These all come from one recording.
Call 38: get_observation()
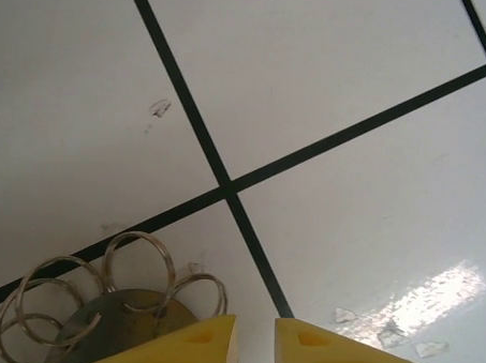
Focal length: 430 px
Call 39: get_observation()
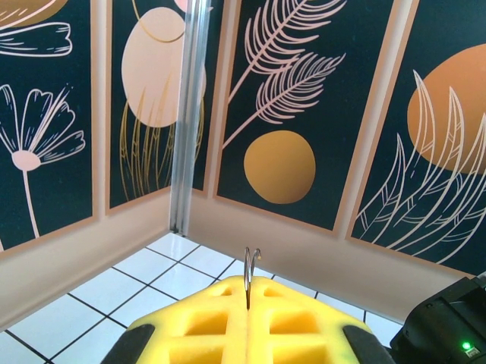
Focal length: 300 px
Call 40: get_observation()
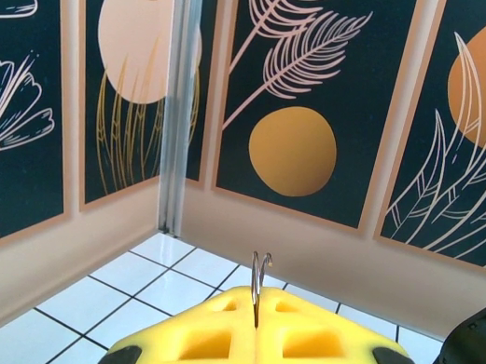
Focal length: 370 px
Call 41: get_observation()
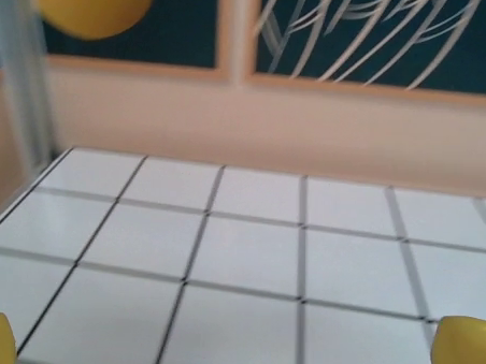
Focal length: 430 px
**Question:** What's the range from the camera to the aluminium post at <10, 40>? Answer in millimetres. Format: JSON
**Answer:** {"result_mm": 469}

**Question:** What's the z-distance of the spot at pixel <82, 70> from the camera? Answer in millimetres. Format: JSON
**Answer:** {"result_mm": 515}

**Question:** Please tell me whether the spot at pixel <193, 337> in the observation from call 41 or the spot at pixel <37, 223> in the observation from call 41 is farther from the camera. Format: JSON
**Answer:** {"result": "spot at pixel <37, 223> in the observation from call 41"}

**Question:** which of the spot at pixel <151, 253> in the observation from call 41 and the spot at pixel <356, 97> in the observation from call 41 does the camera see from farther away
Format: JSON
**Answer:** {"result": "spot at pixel <356, 97> in the observation from call 41"}

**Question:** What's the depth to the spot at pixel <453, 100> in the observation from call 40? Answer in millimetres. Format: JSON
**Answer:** {"result_mm": 581}

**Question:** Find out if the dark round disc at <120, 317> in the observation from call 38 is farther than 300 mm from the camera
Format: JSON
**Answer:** {"result": false}

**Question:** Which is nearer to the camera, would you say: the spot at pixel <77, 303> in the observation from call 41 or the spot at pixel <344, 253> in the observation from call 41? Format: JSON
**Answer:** {"result": "spot at pixel <77, 303> in the observation from call 41"}

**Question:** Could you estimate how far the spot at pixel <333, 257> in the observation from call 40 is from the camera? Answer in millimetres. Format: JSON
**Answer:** {"result_mm": 731}

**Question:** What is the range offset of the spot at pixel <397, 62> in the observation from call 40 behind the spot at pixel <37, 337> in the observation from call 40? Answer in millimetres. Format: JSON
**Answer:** {"result_mm": 99}

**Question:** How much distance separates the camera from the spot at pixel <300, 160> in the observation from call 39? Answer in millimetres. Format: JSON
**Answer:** {"result_mm": 692}

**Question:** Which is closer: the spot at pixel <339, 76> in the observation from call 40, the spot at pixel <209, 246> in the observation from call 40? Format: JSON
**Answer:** {"result": "spot at pixel <339, 76> in the observation from call 40"}

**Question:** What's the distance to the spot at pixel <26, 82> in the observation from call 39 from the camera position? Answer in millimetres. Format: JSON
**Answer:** {"result_mm": 418}

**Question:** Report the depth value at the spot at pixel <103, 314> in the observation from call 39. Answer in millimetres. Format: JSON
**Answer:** {"result_mm": 508}

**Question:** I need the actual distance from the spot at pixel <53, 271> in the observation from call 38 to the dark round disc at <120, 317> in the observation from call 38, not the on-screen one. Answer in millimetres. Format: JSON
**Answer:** {"result_mm": 23}

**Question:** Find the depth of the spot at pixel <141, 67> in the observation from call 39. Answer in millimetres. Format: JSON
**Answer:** {"result_mm": 604}

